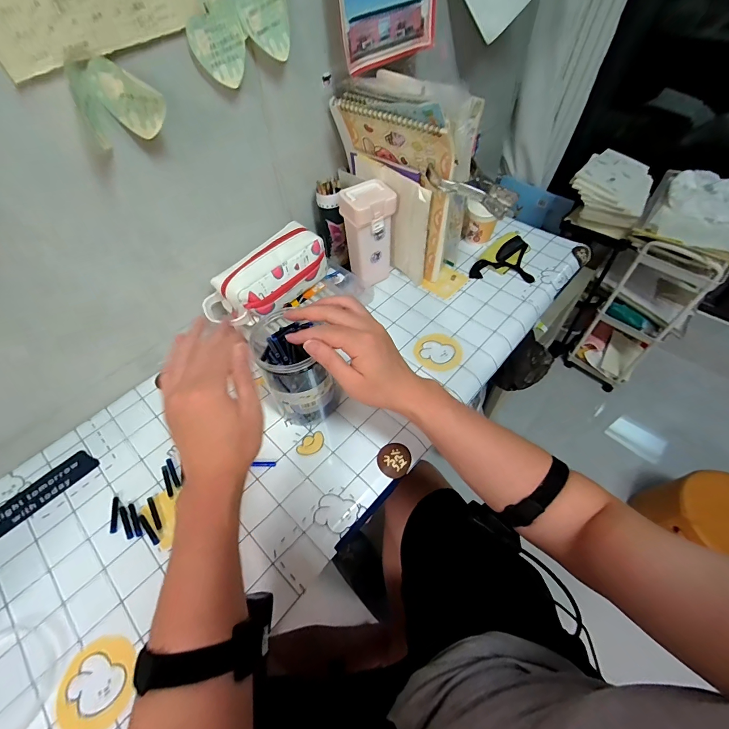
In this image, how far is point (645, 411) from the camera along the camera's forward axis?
5.245 ft

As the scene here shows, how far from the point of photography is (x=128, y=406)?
563 mm

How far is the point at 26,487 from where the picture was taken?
50.5cm

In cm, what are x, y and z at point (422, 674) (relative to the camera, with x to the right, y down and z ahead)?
(6.9, 36.9, 42.5)

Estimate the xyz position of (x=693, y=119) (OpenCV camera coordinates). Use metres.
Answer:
(1.175, -0.875, 1.275)

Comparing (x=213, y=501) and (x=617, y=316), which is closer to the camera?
(x=213, y=501)

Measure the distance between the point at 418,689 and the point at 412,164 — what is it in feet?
2.321

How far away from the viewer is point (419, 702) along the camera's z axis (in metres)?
0.395

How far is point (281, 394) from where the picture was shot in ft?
1.549

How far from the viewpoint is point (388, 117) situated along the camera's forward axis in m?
0.502

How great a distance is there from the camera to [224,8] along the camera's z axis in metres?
0.408

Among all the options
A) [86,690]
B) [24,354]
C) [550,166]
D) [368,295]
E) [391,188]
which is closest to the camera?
[86,690]

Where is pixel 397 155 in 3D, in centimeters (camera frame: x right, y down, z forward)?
(5.2, -33.4, 57.1)

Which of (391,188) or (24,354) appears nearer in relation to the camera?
(24,354)

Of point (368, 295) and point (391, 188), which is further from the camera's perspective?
point (368, 295)

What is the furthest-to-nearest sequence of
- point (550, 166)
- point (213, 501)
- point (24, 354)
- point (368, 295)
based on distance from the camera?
point (550, 166)
point (368, 295)
point (24, 354)
point (213, 501)

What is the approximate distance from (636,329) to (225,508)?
142.2cm

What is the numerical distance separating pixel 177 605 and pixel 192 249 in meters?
0.469

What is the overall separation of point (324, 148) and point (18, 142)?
41.3cm

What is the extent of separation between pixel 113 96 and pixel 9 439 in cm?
48.6

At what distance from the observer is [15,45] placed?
315 millimetres

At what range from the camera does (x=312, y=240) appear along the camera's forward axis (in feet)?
1.931

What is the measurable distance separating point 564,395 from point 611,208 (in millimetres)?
898
